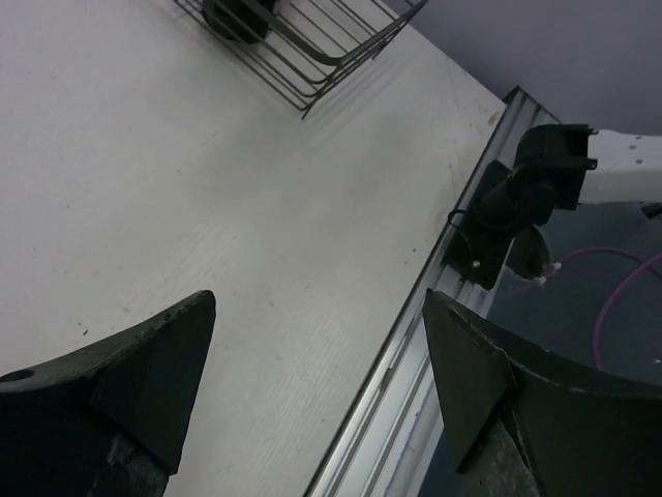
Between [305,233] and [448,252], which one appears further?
[448,252]

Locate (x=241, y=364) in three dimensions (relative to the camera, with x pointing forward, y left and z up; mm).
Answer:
(355, 85, -100)

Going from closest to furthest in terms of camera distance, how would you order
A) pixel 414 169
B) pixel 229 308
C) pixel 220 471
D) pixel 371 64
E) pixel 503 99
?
pixel 220 471, pixel 229 308, pixel 414 169, pixel 371 64, pixel 503 99

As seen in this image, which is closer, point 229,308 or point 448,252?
point 229,308

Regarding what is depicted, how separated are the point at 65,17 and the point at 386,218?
40.2 centimetres

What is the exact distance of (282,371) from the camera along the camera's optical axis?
14.43 inches

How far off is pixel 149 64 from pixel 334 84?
216 millimetres

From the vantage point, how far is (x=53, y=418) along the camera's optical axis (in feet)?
0.236

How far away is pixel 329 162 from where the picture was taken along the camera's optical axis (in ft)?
1.562

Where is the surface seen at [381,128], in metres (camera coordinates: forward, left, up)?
(0.529, -0.057, 0.161)

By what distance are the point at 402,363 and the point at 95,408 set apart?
0.362 metres

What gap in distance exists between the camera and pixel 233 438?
1.086ft

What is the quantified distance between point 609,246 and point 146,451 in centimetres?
70.1

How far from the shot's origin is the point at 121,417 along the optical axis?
90 millimetres

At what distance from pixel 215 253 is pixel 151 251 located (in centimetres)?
5.6

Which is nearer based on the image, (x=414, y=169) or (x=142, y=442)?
(x=142, y=442)

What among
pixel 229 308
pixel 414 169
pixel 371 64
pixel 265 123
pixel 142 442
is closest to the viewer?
pixel 142 442

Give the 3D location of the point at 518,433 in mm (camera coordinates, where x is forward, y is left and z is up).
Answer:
(88, -40, -40)

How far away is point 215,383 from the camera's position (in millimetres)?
341

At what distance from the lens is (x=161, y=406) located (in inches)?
4.34

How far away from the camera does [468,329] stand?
0.119 m

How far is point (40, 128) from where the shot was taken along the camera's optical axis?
36.4cm

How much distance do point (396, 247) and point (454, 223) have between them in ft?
0.310
